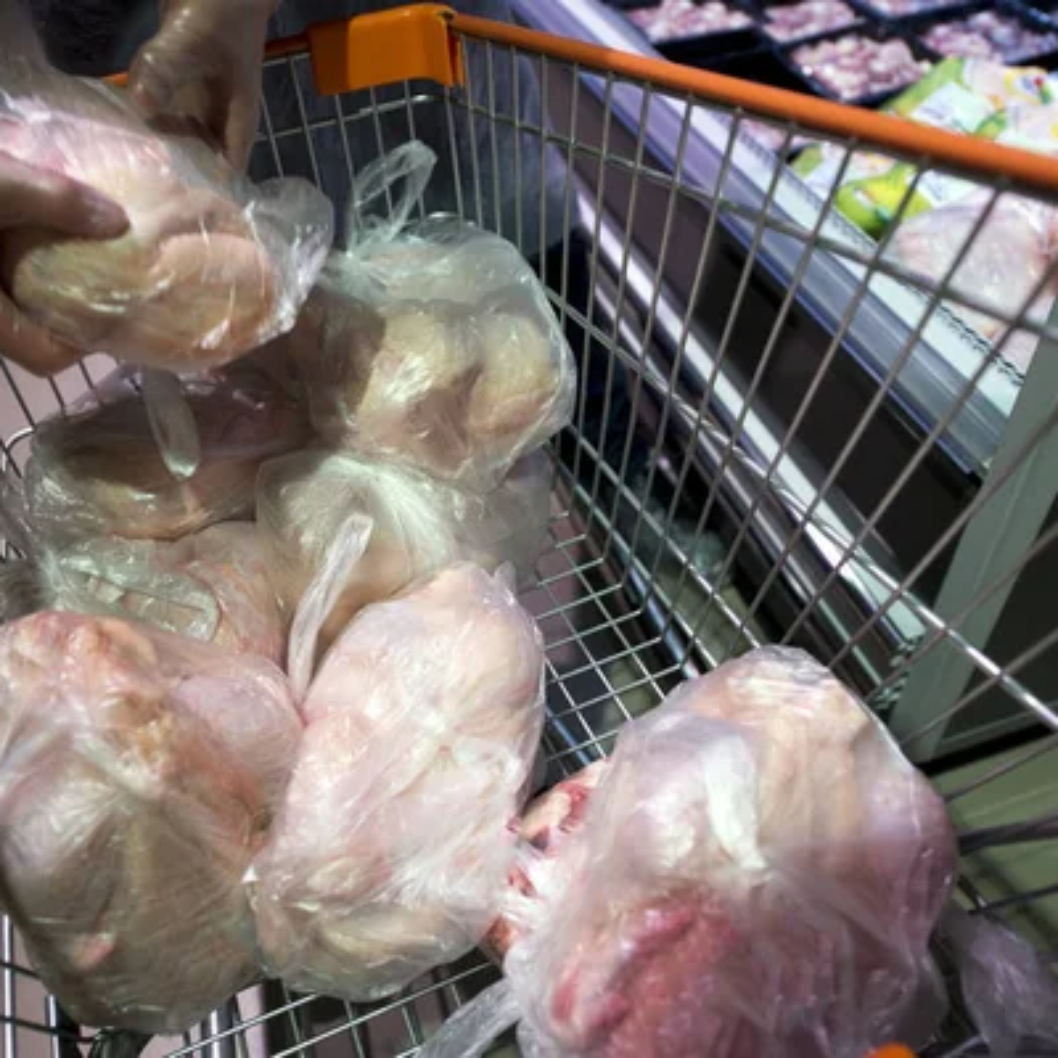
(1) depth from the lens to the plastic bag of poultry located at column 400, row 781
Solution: About 564 millimetres from the camera.
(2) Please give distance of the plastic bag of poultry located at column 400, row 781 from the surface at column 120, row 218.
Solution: Looks like 311 millimetres.
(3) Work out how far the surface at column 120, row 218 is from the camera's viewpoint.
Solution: 518 millimetres from the camera.
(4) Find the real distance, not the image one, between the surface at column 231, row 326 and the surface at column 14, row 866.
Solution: 280 millimetres
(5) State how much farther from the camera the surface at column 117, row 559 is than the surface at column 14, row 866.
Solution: Around 146 millimetres, I think.
